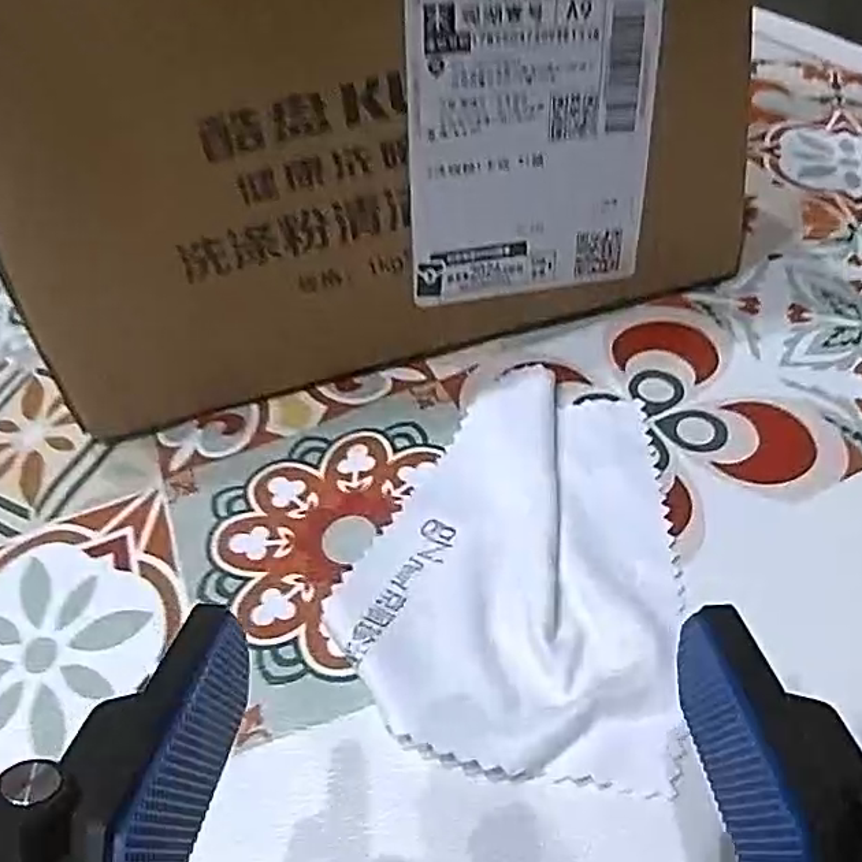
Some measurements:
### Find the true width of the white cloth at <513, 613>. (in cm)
7.7 cm.

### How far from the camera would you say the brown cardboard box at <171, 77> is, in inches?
7.5 in.

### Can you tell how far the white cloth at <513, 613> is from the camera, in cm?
19.0 cm.

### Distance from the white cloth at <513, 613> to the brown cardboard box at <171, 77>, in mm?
154 mm.

